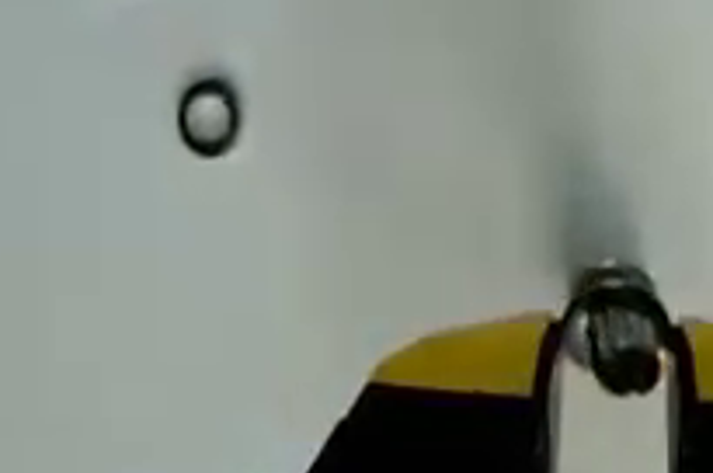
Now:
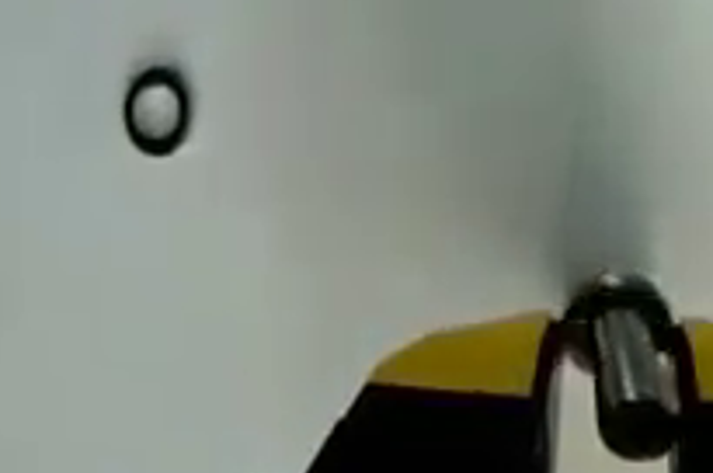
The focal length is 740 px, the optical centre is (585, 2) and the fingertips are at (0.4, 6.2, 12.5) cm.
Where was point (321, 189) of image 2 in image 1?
[354, 193]
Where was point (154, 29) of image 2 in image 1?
[204, 44]
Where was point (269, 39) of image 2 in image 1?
[304, 60]
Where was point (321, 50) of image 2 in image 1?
[354, 67]
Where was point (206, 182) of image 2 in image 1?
[250, 188]
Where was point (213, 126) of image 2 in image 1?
[259, 134]
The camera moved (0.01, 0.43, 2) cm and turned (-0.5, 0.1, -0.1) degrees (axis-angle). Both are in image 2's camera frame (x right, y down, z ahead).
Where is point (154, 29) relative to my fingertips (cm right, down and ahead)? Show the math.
In image 1: (204, 44)
Lens distortion: too large to triangulate
Estimated depth ≈ 14.3 cm
Right of the camera ≈ -9.5 cm
Down from the camera ≈ 0.6 cm
Offset = (right, down, depth) − fingertips = (-9.5, 0.6, 14.3) − (0.4, 6.2, 12.5) = (-9.9, -5.6, 1.8) cm
If I closed now, would that point be between the fingertips? no
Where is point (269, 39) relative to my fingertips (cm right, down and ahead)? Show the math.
In image 1: (304, 60)
Lens distortion: too large to triangulate
Estimated depth ≈ 14.3 cm
Right of the camera ≈ -6.5 cm
Down from the camera ≈ 0.8 cm
Offset = (right, down, depth) − fingertips = (-6.5, 0.8, 14.3) − (0.4, 6.2, 12.5) = (-6.9, -5.4, 1.8) cm
If I closed now, would that point be between the fingertips? no
